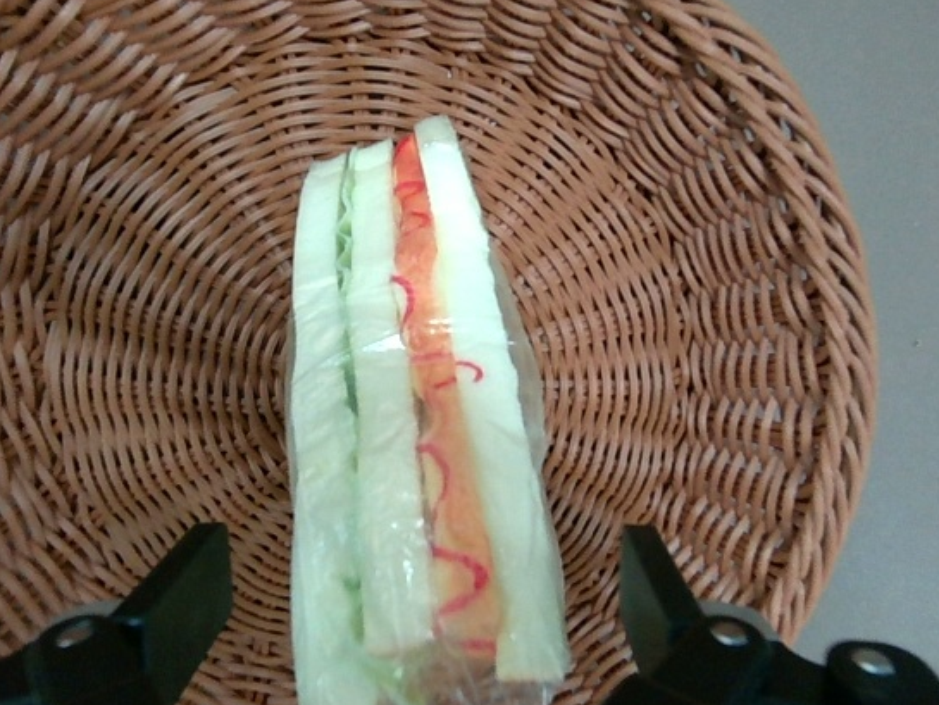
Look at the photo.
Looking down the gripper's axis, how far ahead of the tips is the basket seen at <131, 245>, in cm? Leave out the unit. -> 6.2
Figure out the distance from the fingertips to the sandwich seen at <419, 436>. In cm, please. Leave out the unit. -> 4.3
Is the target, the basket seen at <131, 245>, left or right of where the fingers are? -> left
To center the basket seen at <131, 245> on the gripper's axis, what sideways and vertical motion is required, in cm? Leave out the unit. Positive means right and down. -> [-9.9, -6.8]
